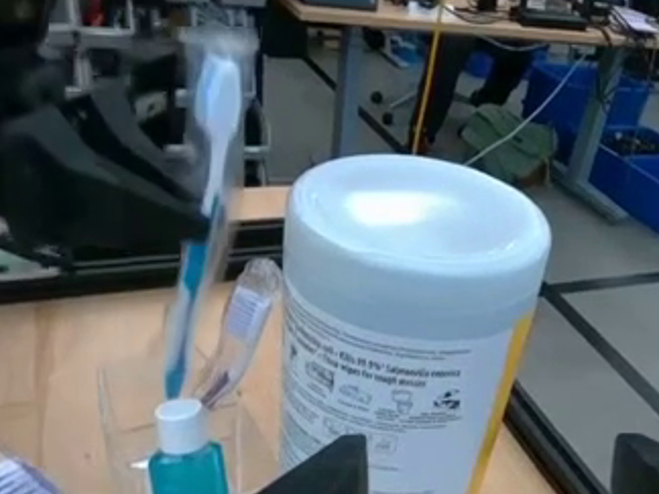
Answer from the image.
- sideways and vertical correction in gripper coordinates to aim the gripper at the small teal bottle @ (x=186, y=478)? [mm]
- Move the gripper 127mm left and 114mm down.
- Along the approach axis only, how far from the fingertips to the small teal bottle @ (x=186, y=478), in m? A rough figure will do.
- Around 0.18m to go.
